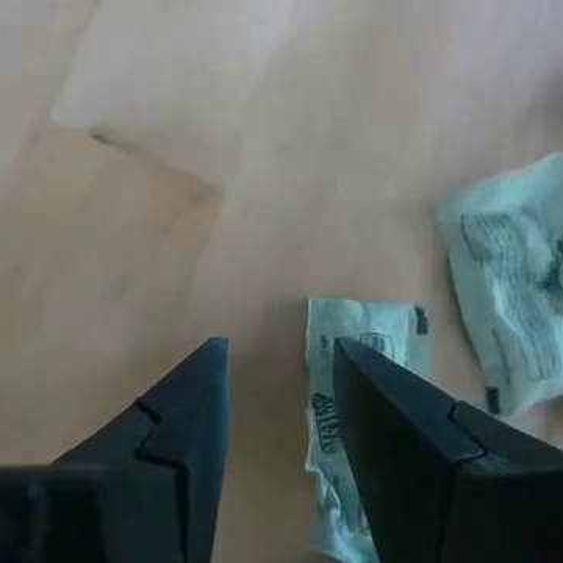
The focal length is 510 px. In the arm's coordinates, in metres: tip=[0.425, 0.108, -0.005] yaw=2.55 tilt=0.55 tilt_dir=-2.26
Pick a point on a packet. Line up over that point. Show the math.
Packet: pixel (322, 376)
Spot straight below the gripper: (289, 366)
Gap right in the image ≈ 0.007 m
Gap up in the image ≈ -0.002 m
Image right, in the arm's axes = (cos(yaw), sin(yaw)) = (cos(2.55), sin(2.55)) = (-0.830, 0.558)
Image up, in the arm's axes = (-sin(yaw), cos(yaw)) = (-0.558, -0.830)
Move = gap right · image right + gap up · image up = 0.007 · (-0.830, 0.558) + (-0.002) · (-0.558, -0.830) = (-0.005, 0.006) m
Goal = tip + move = (0.425, 0.108) + (-0.005, 0.006) = (0.420, 0.114) m
Length of the move = √((-0.005)² + 0.006²) = 0.008 m
Lined up before the move (within 0.02 m)? 0.008 < 0.02, so yes
